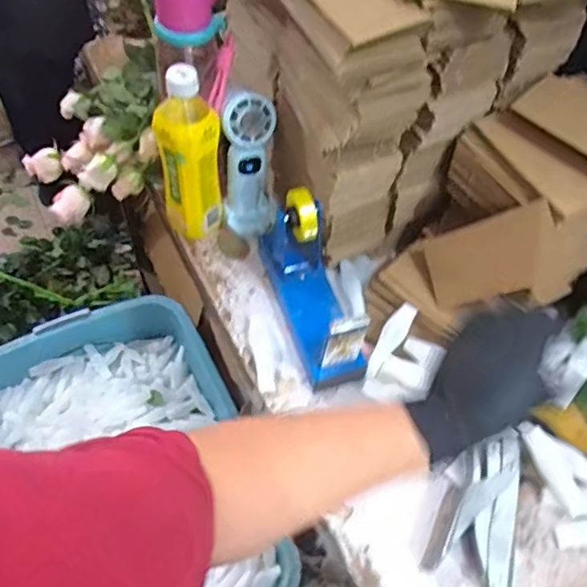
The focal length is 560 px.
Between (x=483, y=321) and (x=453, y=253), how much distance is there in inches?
8.33

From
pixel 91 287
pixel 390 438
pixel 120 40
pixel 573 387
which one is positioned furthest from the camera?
pixel 91 287

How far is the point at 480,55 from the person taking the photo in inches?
20.44

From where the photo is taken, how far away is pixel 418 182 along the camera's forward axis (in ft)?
2.088

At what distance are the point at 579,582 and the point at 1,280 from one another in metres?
1.804

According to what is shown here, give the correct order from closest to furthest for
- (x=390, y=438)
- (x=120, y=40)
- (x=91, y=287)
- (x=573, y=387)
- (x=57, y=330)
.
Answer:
(x=390, y=438) < (x=573, y=387) < (x=120, y=40) < (x=57, y=330) < (x=91, y=287)

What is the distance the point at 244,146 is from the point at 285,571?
2.380 feet

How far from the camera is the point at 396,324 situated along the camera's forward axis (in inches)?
24.80

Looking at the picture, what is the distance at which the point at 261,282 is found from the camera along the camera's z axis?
70.2 centimetres

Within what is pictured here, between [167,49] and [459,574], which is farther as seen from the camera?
[167,49]

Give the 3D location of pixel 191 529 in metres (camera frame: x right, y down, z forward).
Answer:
(-0.050, 0.117, 0.277)

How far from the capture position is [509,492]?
1.790ft

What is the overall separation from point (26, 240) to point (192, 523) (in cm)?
206.8

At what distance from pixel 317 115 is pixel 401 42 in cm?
11.4

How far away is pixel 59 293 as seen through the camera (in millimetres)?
1845

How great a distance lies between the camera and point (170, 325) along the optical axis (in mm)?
1306

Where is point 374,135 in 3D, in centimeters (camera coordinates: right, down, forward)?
(7.9, -15.4, 54.5)

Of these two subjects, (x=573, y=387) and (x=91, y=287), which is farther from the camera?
(x=91, y=287)

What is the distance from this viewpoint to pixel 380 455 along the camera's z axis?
381 millimetres

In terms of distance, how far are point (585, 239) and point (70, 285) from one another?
1.655 m

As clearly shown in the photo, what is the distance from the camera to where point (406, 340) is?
24.78 inches

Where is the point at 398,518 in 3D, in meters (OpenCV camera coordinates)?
(0.102, 0.218, 0.544)

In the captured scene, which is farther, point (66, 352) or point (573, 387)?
point (66, 352)
